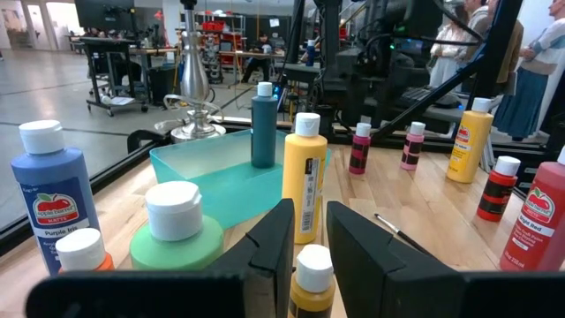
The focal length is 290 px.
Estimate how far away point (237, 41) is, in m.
4.525
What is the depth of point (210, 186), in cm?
50.6
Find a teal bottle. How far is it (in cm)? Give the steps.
Pixel: (263, 102)
Endpoints: (264, 82), (264, 167)
Apparent size = 167 − 82 = 85 px
True size ≈ 16.2 cm
Depth = focal length × true size / apparent size = 290 × 16.2 / 85 = 55.3 cm
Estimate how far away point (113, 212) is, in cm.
41.1
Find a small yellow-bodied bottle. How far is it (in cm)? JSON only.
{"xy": [312, 283], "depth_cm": 19.1}
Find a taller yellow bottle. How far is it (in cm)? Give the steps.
Pixel: (305, 142)
Endpoints: (284, 176), (322, 179)
Apparent size = √((322 − 284)² + (179 − 176)²) = 38 px
True size ≈ 4.6 cm
Depth = focal length × true size / apparent size = 290 × 4.6 / 38 = 35.1 cm
